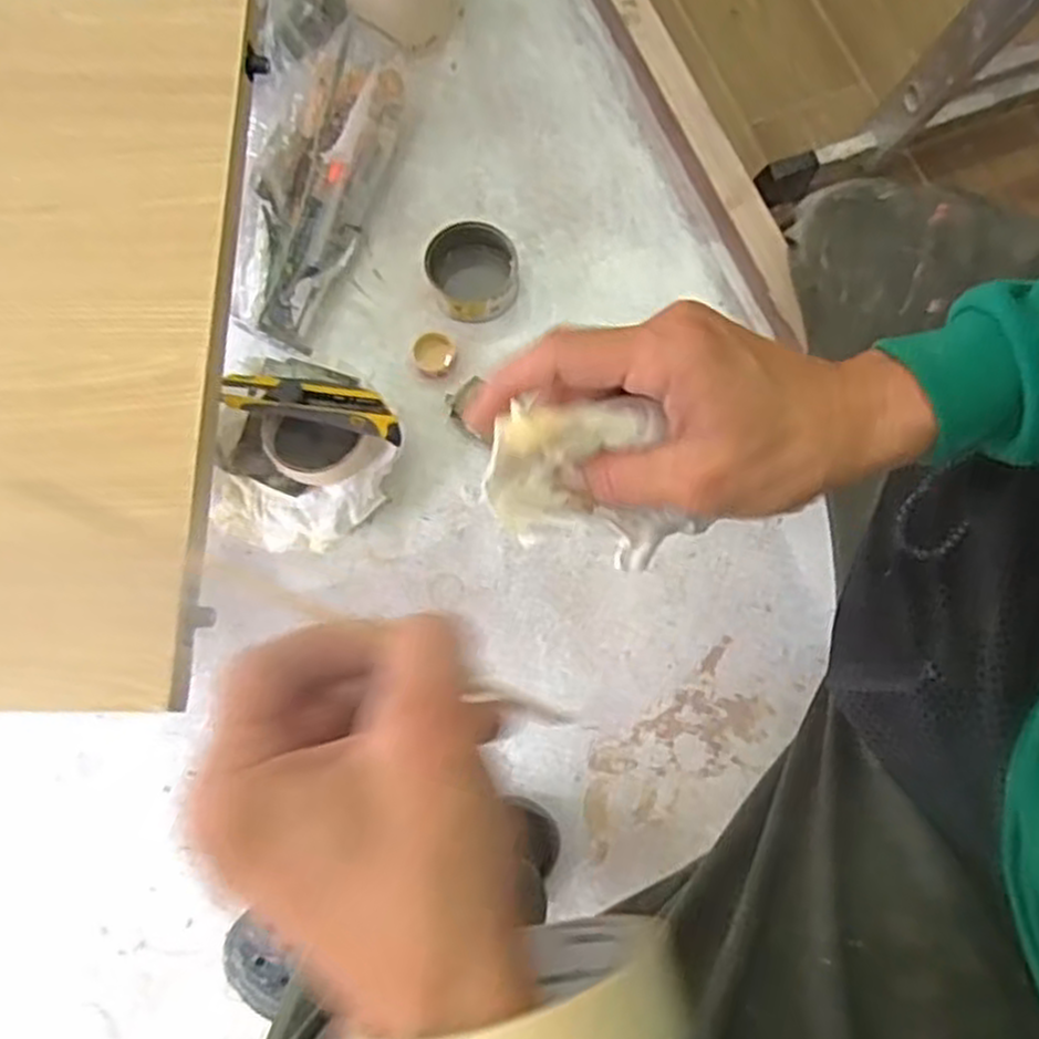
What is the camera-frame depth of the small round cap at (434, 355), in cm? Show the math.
Edge pixels: (434, 331), (434, 379)
True size parallel to the image plane ≈ 4.4 cm
Size in pixels = 379 - 331 = 48 px
Focal length ≈ 870 px
Distance from the camera = focal length · true size / size in pixels = 870 · 4.4 / 48 = 79.8 cm
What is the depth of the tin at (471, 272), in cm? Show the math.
Edge pixels: (471, 220), (471, 323)
True size parallel to the image plane ≈ 9.6 cm
Size in pixels = 323 - 220 = 103 px
Distance from the camera = focal length · true size / size in pixels = 870 · 9.6 / 103 = 81.1 cm
